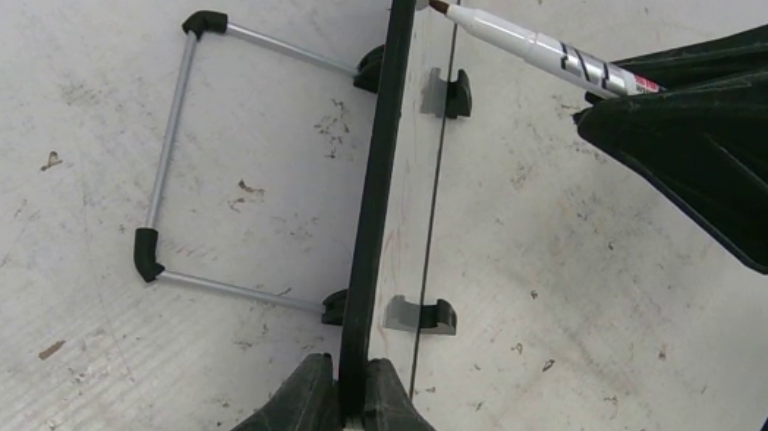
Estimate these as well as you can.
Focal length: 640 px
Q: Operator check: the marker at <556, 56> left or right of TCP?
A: Right.
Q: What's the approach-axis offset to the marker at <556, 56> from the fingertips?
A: About 105 mm.
